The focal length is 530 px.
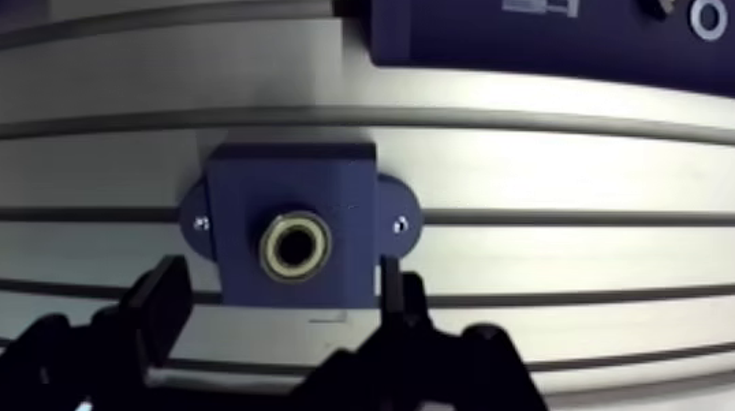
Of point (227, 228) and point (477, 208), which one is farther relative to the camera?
point (477, 208)

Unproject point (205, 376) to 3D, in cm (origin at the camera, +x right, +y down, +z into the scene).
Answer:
(-10.0, 10.5, 30.1)

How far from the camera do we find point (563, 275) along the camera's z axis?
0.271 meters

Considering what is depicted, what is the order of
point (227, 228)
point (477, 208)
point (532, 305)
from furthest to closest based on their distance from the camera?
1. point (532, 305)
2. point (477, 208)
3. point (227, 228)

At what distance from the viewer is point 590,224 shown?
261mm

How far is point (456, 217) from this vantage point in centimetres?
26.4

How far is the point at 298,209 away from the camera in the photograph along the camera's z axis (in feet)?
0.742

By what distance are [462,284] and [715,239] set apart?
160mm

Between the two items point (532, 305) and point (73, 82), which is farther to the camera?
point (532, 305)

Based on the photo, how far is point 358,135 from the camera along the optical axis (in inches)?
9.53

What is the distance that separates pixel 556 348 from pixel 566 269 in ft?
0.182

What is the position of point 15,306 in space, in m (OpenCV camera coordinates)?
(-0.232, 0.065, 0.283)

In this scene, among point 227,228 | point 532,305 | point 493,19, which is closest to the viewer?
point 493,19

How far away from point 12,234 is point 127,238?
0.273 feet

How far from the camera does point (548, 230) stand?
0.261 m

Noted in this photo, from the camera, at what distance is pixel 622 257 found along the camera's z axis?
0.267 meters

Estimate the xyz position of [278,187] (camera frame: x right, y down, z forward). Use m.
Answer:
(-0.039, -0.008, 0.226)

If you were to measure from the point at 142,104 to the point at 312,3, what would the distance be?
94mm

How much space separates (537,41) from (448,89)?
0.046m

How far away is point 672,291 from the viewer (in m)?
0.283

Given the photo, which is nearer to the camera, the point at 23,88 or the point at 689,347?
the point at 23,88

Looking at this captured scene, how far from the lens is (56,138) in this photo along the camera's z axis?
0.241m

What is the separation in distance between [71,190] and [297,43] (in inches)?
5.77
